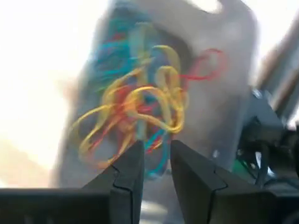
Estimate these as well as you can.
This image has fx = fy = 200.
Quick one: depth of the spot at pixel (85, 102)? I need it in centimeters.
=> About 20.0 cm from the camera.
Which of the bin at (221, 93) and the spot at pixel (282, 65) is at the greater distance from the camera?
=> The spot at pixel (282, 65) is further.
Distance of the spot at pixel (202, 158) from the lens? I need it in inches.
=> Its depth is about 3.3 in.
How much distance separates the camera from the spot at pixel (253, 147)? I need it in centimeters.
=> 24.0 cm from the camera.
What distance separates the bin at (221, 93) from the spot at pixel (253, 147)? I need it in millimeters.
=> Straight line: 86 mm.
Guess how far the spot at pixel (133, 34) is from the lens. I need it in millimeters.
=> 227 mm, roughly.
